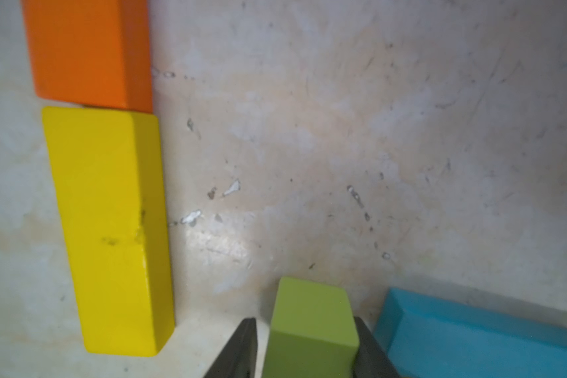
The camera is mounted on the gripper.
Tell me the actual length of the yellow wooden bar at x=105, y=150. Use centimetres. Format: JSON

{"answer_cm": 8.8}

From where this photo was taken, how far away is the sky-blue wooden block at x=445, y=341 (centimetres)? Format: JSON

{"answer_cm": 8.8}

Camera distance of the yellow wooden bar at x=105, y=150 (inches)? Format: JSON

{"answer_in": 2.9}

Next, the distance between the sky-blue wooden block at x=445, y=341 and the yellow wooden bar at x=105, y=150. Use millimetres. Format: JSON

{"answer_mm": 140}

